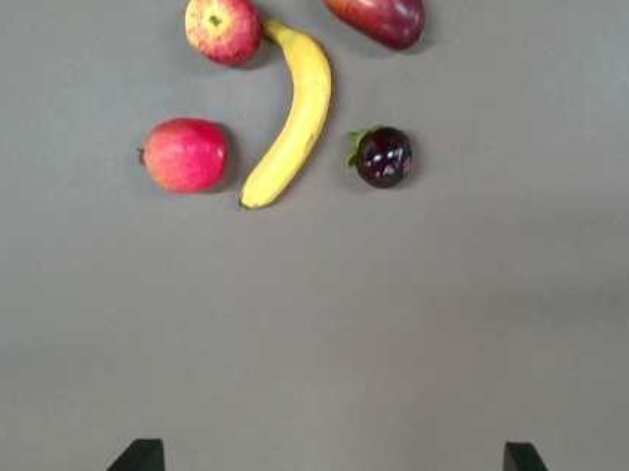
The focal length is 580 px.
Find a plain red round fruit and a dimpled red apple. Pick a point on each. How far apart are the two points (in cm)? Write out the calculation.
Plain red round fruit: at (187, 154), depth ~ 54.9 cm
Dimpled red apple: at (226, 22), depth ~ 52.8 cm
Offset across the image ~ 12.5 cm
Depth offset = 54.9 - 52.8 = 2.1 cm
Total distance = sqrt(offset across the image**2 + depth offset**2) = sqrt(12.5**2 + 2.1**2) = 12.7 cm
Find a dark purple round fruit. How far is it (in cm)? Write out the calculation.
Pixel: (384, 157)
Edges: (362, 178), (406, 134)
Span in pixels = sqrt((406 - 362)**2 + (178 - 134)**2) = 62 px
Real span ~ 6.1 cm
Distance from the camera = focal length * real span / span in pixels = 580 * 6.1 / 62 = 57.1 cm
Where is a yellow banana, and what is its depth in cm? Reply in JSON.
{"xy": [294, 116], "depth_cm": 56.7}
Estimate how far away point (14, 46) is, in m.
0.599
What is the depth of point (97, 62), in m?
0.600
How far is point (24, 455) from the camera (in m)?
0.682
